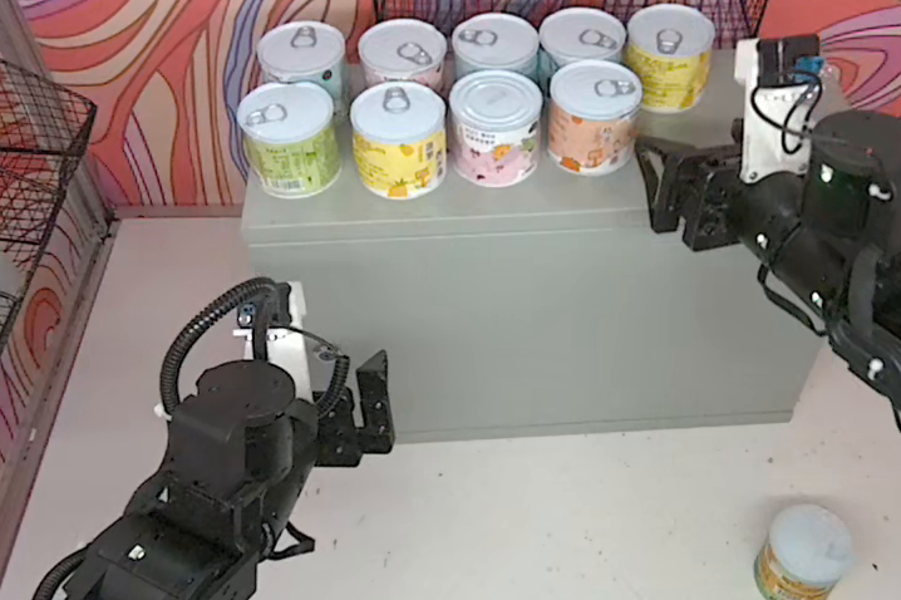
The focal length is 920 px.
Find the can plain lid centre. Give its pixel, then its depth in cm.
(497, 111), 73.7 cm
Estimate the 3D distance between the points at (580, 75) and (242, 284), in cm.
37.8
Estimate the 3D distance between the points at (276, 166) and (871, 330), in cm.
45.7
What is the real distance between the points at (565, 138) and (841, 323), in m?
0.305
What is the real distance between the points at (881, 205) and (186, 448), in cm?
41.0
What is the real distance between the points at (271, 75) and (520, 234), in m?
0.247
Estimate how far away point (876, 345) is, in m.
0.505
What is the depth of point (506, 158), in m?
0.744
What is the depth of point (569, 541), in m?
0.935
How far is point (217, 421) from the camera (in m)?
0.520
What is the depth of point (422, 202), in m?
0.757
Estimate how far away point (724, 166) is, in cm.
60.4
